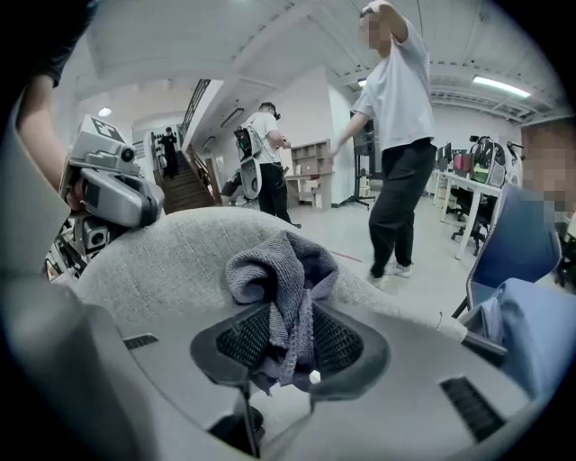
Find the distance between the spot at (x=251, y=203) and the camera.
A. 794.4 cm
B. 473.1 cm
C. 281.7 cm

C

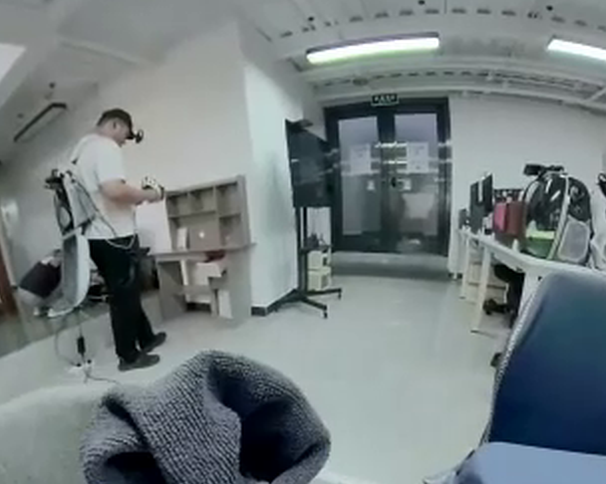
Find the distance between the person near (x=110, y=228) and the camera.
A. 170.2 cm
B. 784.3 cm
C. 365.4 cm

A

